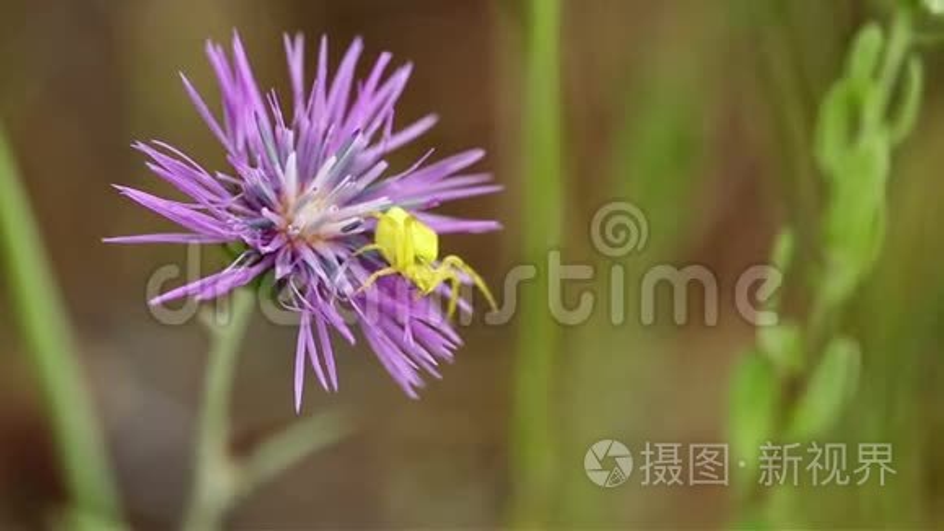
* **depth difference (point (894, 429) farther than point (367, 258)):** 47 mm
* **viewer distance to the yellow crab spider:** 131 mm
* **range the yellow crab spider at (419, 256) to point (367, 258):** 9 mm
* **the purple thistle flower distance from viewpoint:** 138 mm
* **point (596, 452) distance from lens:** 199 mm
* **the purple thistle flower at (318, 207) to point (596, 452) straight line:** 70 mm
